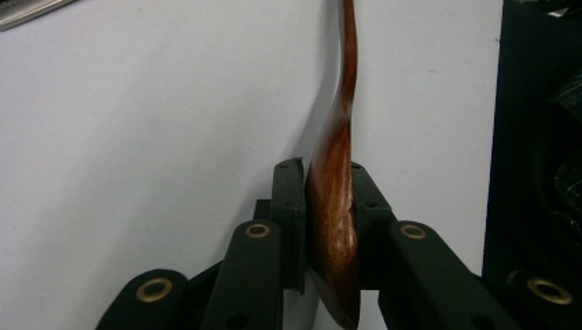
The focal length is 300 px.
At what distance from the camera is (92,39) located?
13.2 centimetres

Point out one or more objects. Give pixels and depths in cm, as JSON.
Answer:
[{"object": "wooden spoon", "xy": [336, 206], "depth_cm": 7.9}]

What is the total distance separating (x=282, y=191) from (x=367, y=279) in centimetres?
3.2

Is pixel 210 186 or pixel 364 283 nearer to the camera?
pixel 364 283

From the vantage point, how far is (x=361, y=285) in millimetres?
76

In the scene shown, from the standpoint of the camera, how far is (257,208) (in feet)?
0.314

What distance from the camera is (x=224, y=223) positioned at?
0.357 ft

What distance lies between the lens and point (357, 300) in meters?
0.073

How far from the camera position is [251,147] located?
0.395 feet

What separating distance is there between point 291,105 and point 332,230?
6.9 centimetres

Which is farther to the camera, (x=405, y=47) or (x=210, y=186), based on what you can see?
(x=405, y=47)

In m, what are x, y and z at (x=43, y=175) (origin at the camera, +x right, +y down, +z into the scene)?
(-0.091, 0.004, 0.109)

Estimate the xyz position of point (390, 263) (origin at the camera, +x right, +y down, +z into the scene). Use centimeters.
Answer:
(2.3, 2.2, 6.8)

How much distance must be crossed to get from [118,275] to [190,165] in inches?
1.75

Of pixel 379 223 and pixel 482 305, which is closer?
pixel 482 305

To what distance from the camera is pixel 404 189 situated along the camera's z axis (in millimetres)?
120

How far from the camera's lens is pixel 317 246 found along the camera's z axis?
0.077m

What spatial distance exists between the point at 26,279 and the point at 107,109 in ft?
0.215
